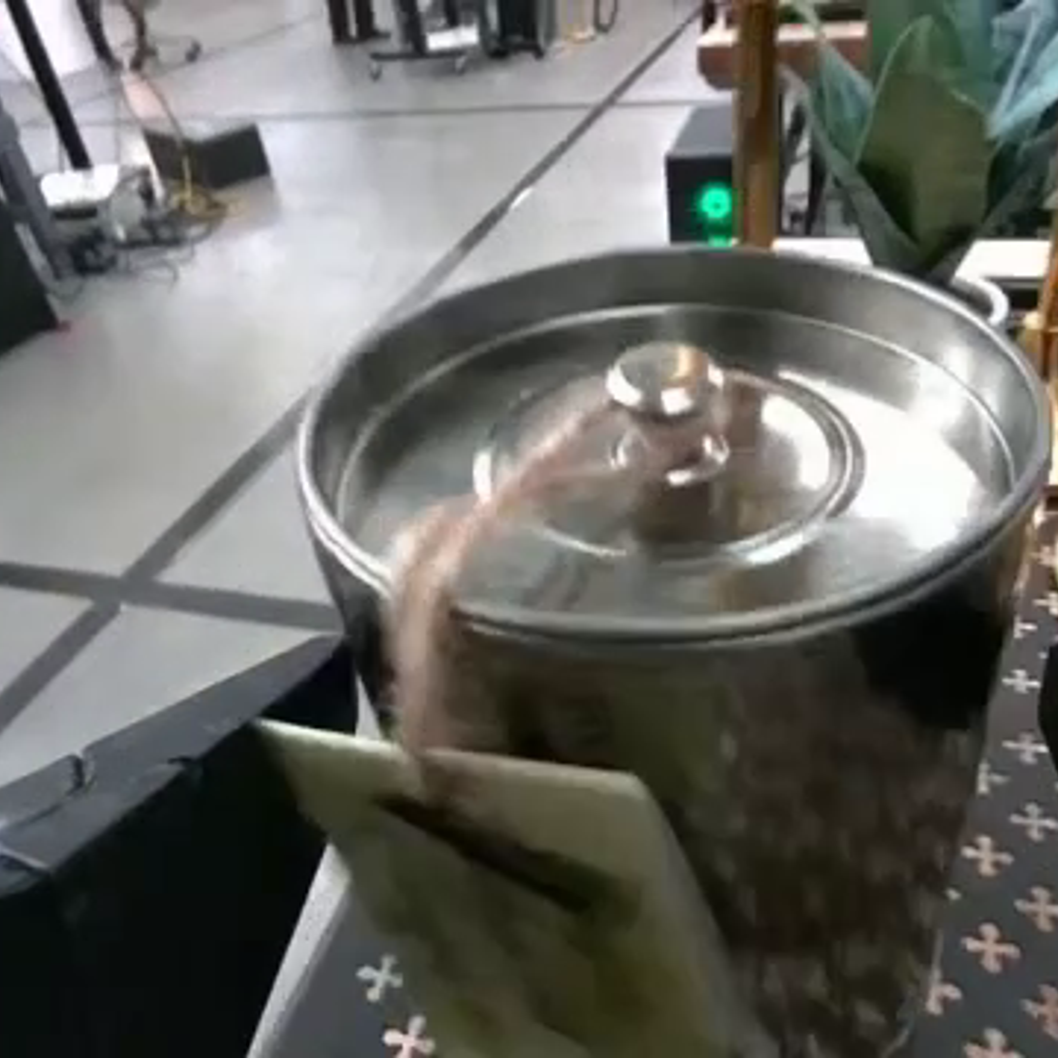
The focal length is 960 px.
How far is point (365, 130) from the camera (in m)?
4.314
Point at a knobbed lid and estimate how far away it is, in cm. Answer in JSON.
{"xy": [677, 512], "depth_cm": 9.4}
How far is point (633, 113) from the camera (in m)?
4.118
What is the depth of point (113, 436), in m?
2.354
